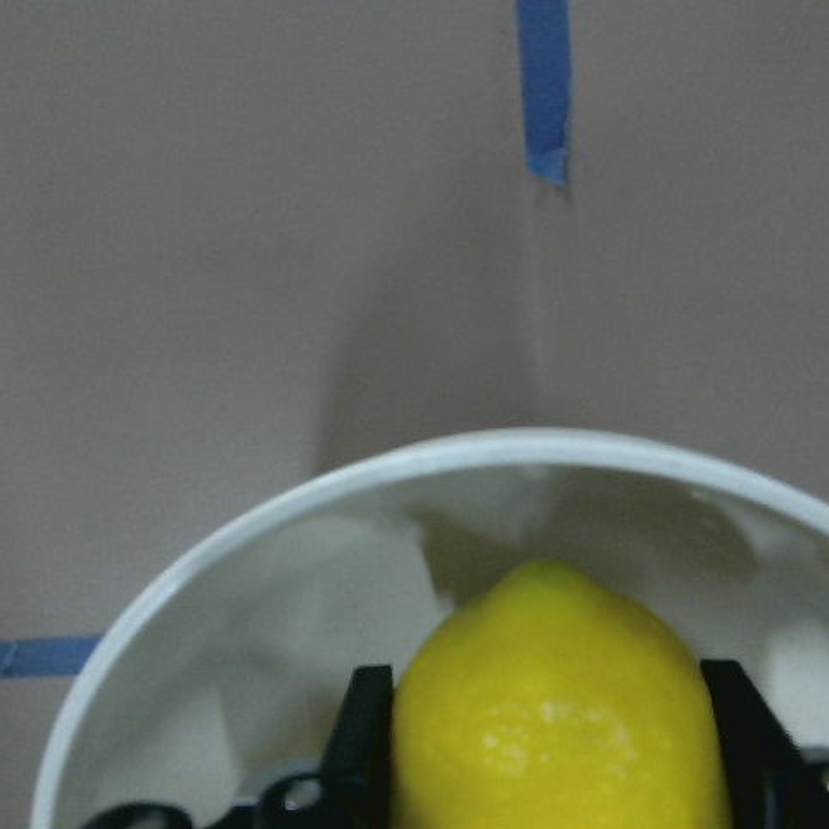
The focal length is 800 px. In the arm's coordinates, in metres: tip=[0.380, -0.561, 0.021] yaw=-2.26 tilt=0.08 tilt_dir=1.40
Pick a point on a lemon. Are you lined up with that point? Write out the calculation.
Lemon: pixel (553, 708)
Where the gripper would land: (544, 703)
Offset right in the image ≈ 0.002 m
Offset up in the image ≈ 0.016 m
Image right, in the arm's axes = (cos(yaw), sin(yaw)) = (cos(-2.26), sin(-2.26)) = (-0.636, -0.772)
Image up, in the arm's axes = (-sin(yaw), cos(yaw)) = (0.772, -0.636)
Move = offset right · image right + offset up · image up = 0.002 · (-0.636, -0.772) + 0.016 · (0.772, -0.636) = (0.011, -0.012) m
Goal = tip + move = (0.380, -0.561) + (0.011, -0.012) = (0.391, -0.573) m
Distance to move = √(0.011² + (-0.012)²) = 0.016 m
Lined up (within 0.02 m)? 0.016 < 0.02, so yes
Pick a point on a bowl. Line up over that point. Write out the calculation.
Bowl: pixel (215, 683)
Where the gripper would land: (544, 703)
Offset right in the image ≈ -0.059 m
Offset up in the image ≈ 0.012 m
Image right, in the arm's axes = (cos(yaw), sin(yaw)) = (cos(-2.26), sin(-2.26)) = (-0.636, -0.772)
Image up, in the arm's axes = (-sin(yaw), cos(yaw)) = (0.772, -0.636)
Move = offset right · image right + offset up · image up = -0.059 · (-0.636, -0.772) + 0.012 · (0.772, -0.636) = (0.047, 0.038) m
Goal = tip + move = (0.380, -0.561) + (0.047, 0.038) = (0.427, -0.523) m
Distance to move = √(0.047² + 0.038²) = 0.060 m
Already lined up (within 0.02 m)? 0.060 ≥ 0.02, so no
